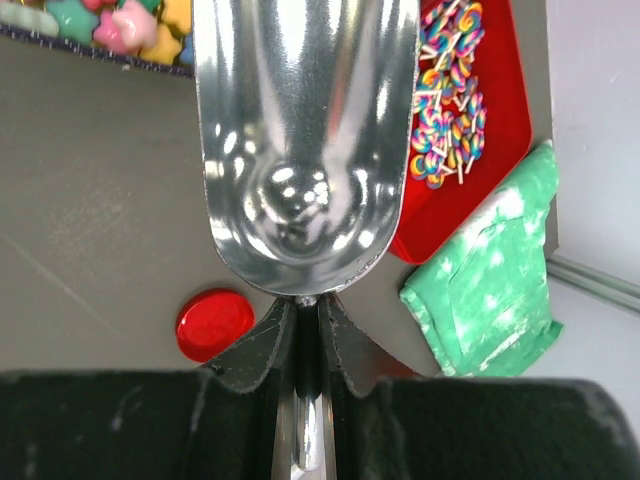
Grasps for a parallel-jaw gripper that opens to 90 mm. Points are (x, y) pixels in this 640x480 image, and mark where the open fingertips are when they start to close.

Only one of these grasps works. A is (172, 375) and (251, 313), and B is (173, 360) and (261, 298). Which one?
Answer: B

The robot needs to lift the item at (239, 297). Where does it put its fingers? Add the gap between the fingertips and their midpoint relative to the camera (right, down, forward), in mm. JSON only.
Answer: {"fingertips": [[172, 354], [245, 285]], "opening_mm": 81, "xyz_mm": [-91, 63, 325]}

